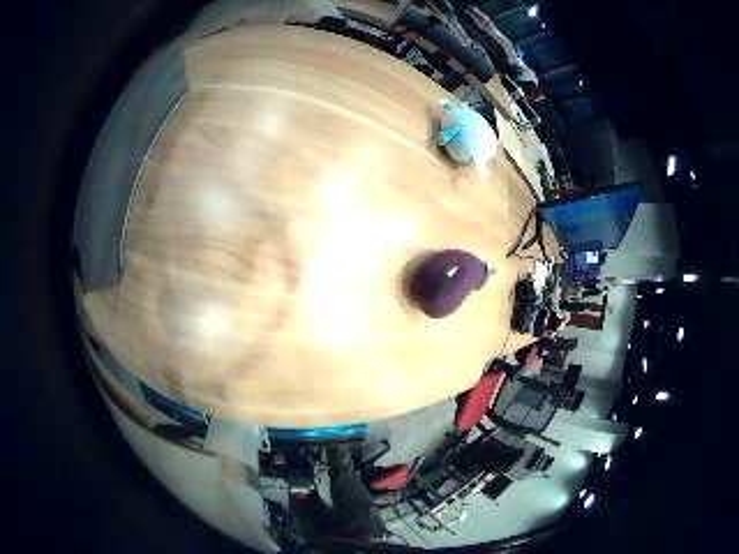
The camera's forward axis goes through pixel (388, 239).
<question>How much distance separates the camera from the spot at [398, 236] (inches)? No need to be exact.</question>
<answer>Approximately 10 inches.</answer>
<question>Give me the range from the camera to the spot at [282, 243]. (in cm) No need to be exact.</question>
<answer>18 centimetres, roughly.</answer>
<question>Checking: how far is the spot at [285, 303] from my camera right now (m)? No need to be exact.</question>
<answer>About 0.18 metres from the camera.</answer>
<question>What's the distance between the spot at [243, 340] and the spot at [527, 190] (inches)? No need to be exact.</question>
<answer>About 42 inches apart.</answer>
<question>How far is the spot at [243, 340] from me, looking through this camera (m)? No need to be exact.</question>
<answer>It's about 0.15 metres away.</answer>
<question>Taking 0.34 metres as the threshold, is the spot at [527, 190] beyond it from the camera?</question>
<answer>Yes.</answer>
